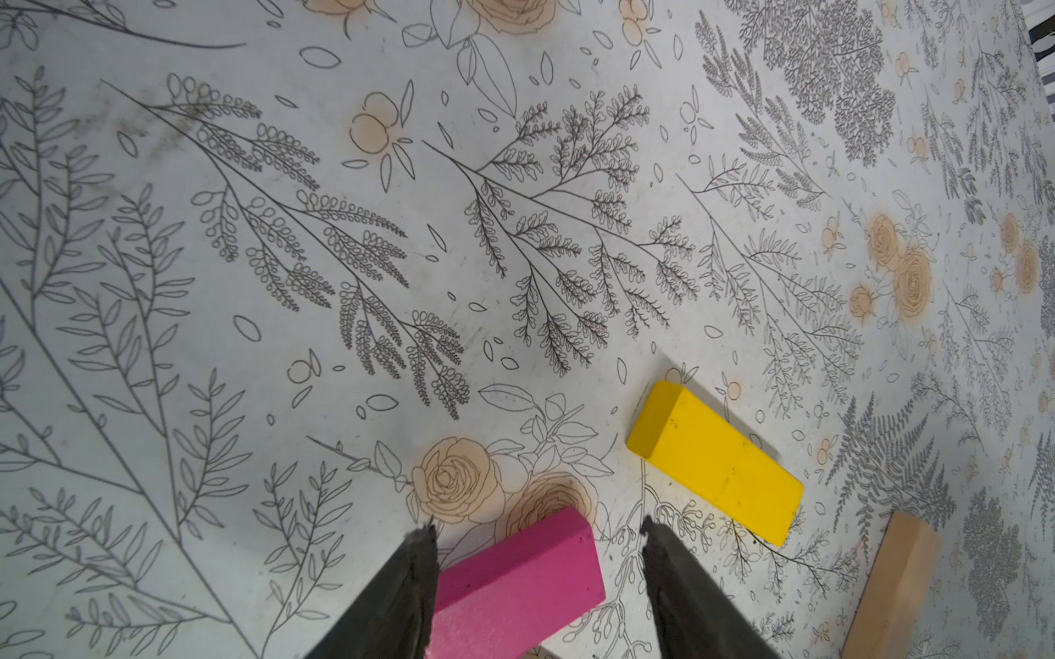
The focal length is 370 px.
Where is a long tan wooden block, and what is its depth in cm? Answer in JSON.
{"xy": [899, 580], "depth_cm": 21.0}
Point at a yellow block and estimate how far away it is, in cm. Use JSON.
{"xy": [683, 437], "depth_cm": 14.0}
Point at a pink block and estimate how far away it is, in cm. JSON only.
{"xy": [529, 584], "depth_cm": 11.9}
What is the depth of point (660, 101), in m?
0.148
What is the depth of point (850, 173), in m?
0.199
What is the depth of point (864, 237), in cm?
20.5
